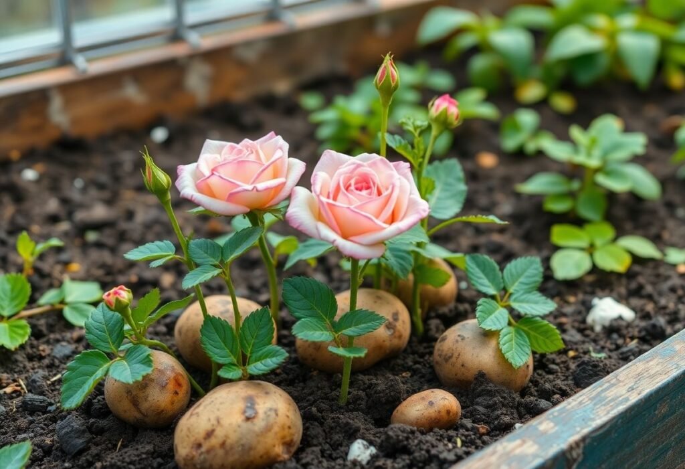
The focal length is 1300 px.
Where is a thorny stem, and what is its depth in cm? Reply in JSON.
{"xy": [349, 340], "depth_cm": 83.9}
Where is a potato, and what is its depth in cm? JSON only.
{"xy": [372, 340], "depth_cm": 88.8}
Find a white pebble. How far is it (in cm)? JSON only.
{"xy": [607, 313], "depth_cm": 99.9}
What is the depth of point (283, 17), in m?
1.358
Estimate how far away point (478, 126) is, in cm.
132.8
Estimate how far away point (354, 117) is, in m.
1.199
